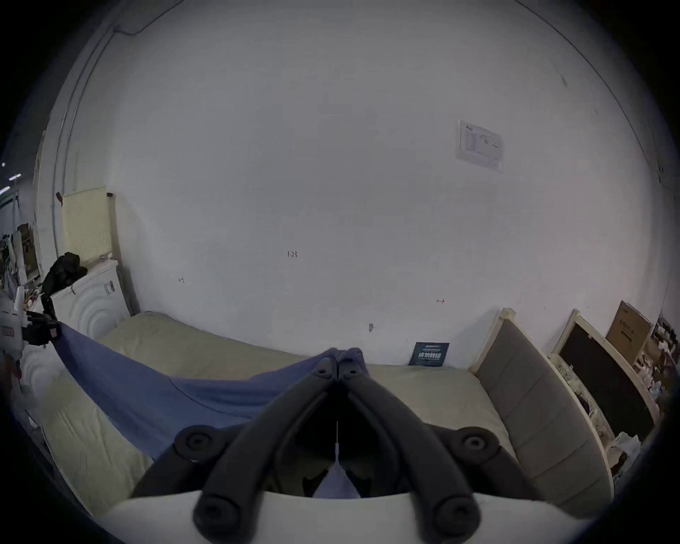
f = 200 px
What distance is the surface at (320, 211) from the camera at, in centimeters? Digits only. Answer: 68.3
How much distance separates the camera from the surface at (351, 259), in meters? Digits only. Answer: 0.735
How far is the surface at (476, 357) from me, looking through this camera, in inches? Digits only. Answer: 32.4
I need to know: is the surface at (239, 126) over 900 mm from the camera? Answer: No
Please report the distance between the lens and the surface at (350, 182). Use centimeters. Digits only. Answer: 64.1
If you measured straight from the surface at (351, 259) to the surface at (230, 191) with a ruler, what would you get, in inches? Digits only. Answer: 21.4
